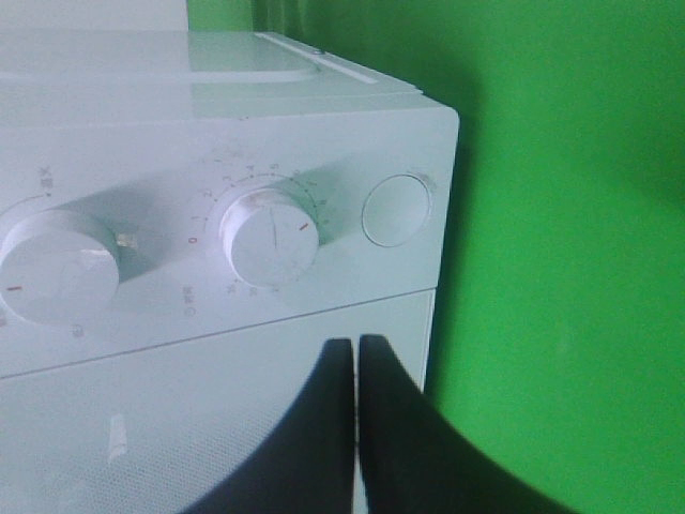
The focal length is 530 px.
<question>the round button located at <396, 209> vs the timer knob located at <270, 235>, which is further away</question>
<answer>The round button.</answer>
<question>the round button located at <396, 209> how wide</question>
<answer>Around 4 centimeters.</answer>
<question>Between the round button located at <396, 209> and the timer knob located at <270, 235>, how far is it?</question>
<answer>Around 7 centimeters.</answer>
